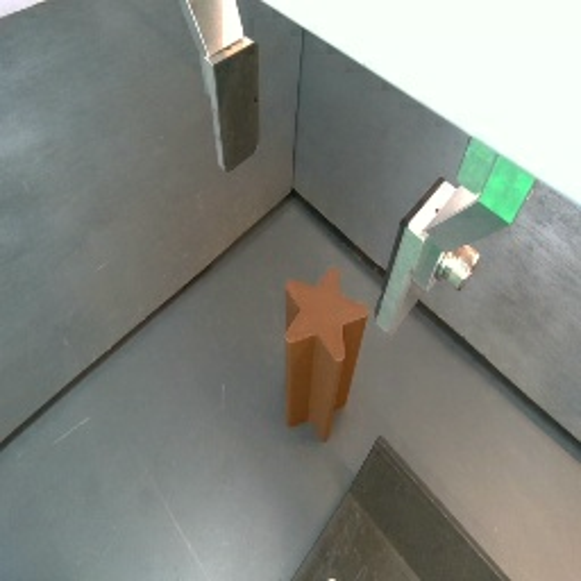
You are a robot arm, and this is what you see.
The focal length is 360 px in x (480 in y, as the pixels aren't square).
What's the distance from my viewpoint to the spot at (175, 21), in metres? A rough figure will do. 0.33m
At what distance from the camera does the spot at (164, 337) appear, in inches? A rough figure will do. 13in
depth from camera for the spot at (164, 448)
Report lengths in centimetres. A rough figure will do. 28cm
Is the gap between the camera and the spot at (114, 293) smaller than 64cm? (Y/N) Y
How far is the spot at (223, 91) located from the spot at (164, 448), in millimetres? 225mm
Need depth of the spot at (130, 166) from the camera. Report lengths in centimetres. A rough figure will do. 32cm
